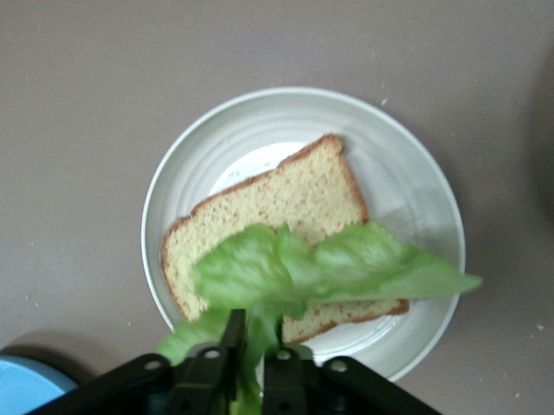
[INFO] distance the spot at (49,208) to the ruffled green lettuce leaf located at (329,272): 24.3 cm
[INFO] the spot at (337,38) to the ruffled green lettuce leaf located at (329,272) depth separation: 4.1 cm
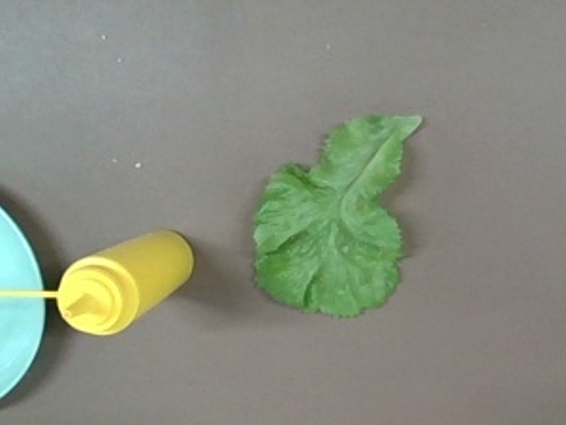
[INFO] distance the leaf located at (333,220) to the spot at (407,166): 6.9 cm
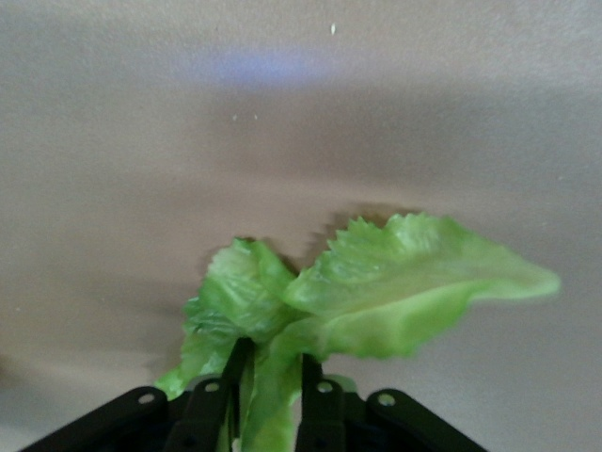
[INFO] distance the spot at (145,206) to the lettuce leaf located at (376,293): 9.2 cm
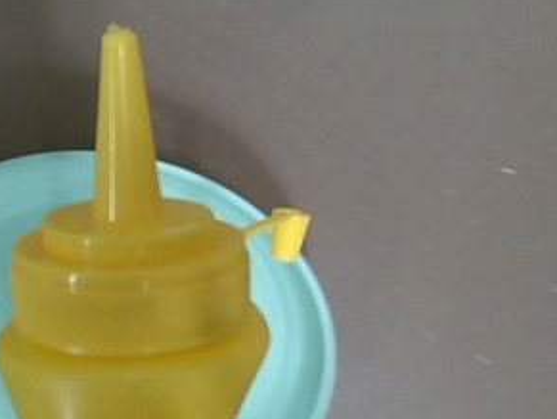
[INFO] distance the spot at (550,71) to the spot at (89,324): 24.7 cm
